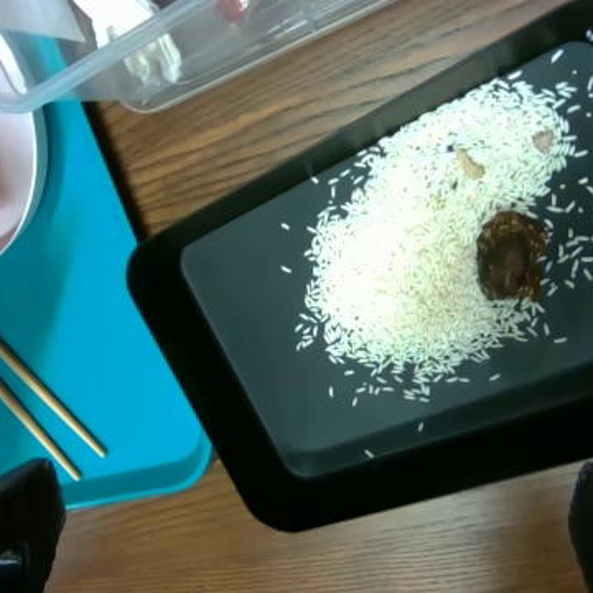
### Figure out the distance from the fingertips to the black tray near x=587, y=397. In millimetres, please.
231 mm

### Does the brown scrap near x=513, y=236 lie left or right of the jaws?
right

### how far do I still have to push forward to be even with the brown scrap near x=513, y=236
In millimetres, please.
179 mm

